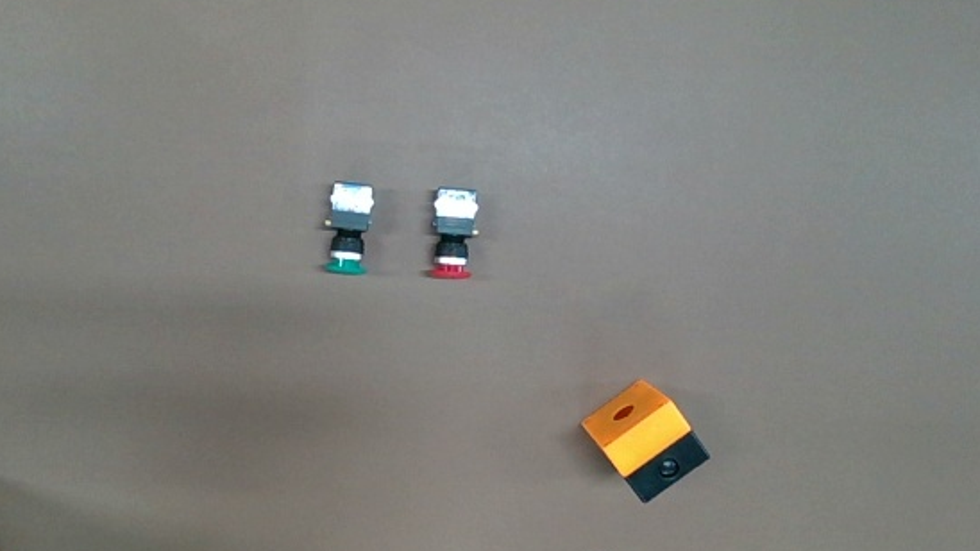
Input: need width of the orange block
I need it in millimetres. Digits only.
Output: 71
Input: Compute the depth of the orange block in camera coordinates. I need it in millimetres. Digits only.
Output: 592
